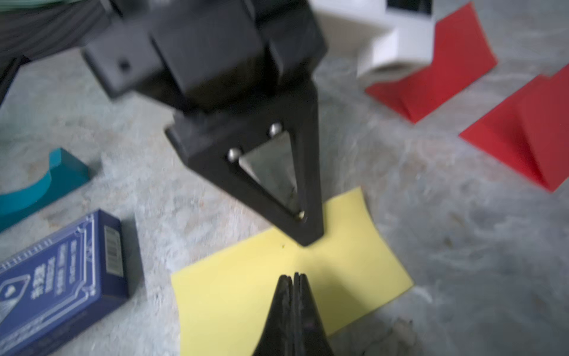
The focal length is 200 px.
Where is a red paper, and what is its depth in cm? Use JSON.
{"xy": [463, 56], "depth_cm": 17.7}
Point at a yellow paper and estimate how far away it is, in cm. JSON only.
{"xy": [224, 289], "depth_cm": 10.8}
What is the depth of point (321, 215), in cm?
11.2
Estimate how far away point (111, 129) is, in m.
0.22
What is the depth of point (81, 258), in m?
0.12
